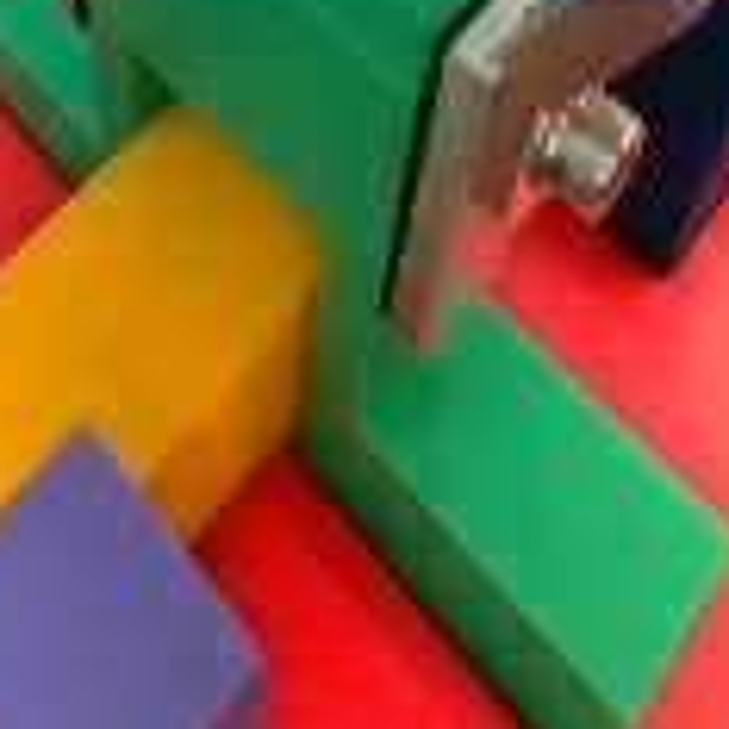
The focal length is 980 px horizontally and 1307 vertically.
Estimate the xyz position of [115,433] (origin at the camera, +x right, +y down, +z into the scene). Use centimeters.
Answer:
(-3.6, 0.7, 13.7)

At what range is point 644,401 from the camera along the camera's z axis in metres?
0.18

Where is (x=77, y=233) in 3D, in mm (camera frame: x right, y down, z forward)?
(-45, -16, 149)

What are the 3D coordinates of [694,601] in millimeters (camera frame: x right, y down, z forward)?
(48, 26, 156)

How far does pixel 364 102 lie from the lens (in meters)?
0.12

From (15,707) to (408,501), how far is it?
0.08 m

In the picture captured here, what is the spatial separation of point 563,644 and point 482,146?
6.4cm

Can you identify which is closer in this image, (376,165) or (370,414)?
(376,165)

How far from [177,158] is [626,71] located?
76mm

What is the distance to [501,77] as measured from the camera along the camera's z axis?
108 mm

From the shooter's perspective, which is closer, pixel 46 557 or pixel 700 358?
pixel 46 557

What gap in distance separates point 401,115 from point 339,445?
59 mm

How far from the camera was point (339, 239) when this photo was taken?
0.451ft

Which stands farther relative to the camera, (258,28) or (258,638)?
(258,638)

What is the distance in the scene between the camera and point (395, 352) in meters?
0.16

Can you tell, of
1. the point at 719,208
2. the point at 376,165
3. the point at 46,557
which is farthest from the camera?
the point at 719,208

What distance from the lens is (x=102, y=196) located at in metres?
0.15

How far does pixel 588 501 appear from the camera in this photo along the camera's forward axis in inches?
6.34

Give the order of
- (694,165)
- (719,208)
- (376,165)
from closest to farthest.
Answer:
(376,165)
(694,165)
(719,208)

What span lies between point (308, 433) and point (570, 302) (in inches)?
2.10

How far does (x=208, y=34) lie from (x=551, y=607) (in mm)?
81

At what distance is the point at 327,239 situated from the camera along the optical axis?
0.14m

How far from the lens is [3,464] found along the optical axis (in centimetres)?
13.3
